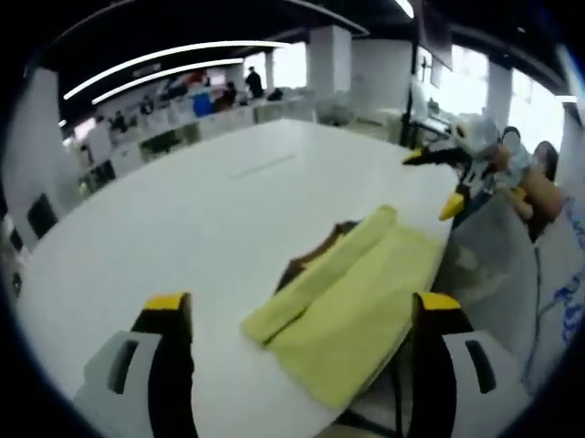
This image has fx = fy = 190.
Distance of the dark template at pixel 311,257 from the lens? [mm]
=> Around 324 millimeters
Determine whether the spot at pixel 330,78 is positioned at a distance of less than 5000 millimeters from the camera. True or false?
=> True
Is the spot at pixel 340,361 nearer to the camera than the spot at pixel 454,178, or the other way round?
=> The spot at pixel 340,361
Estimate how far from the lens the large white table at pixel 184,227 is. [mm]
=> Around 386 millimeters
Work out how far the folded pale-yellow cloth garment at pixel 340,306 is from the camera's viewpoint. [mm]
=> Around 245 millimeters
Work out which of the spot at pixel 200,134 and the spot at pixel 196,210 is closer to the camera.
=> The spot at pixel 196,210
